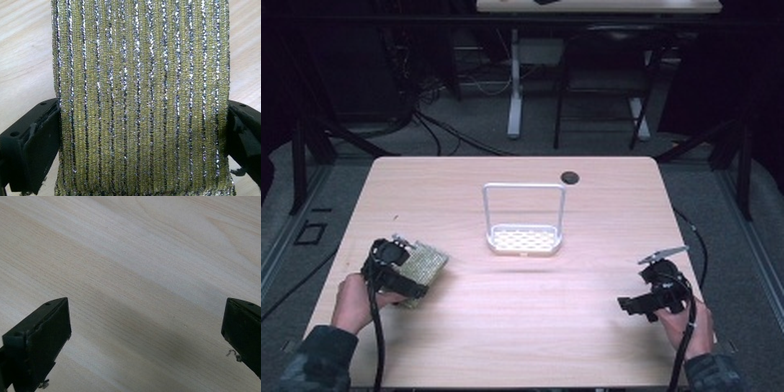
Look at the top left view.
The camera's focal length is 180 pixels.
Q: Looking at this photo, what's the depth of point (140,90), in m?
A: 0.079 metres
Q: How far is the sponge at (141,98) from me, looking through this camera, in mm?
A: 80 millimetres
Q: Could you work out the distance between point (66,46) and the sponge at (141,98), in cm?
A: 4.0 centimetres
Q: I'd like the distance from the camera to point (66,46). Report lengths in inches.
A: 3.1 inches
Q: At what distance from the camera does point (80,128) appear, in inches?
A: 3.1 inches
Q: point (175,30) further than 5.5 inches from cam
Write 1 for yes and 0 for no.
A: 0
